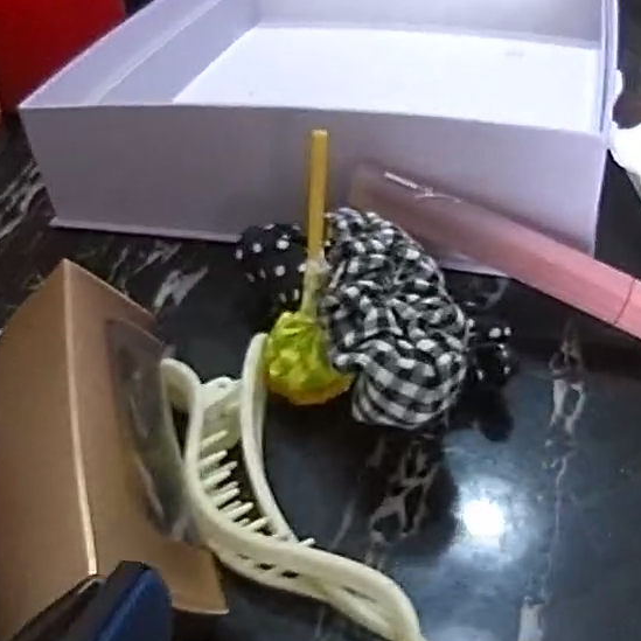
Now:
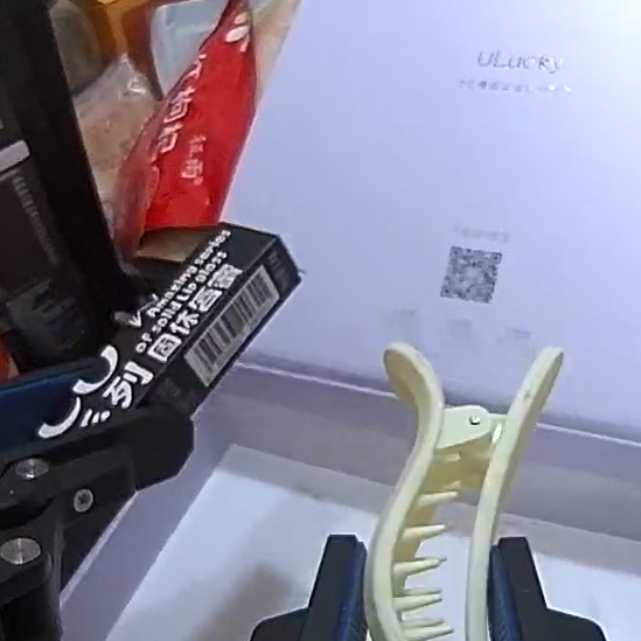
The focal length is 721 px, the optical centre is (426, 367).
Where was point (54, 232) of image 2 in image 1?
out of view
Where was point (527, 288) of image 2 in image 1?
out of view
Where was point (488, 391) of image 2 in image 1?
out of view
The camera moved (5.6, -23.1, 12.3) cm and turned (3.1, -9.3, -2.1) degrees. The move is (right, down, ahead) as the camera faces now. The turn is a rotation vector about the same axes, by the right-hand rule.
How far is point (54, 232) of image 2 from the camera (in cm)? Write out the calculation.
In image 1: out of view, so can't triangulate
Depth by eye: about 29.9 cm
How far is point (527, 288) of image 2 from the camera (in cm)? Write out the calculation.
In image 1: out of view, so can't triangulate
Depth by eye: about 23.6 cm
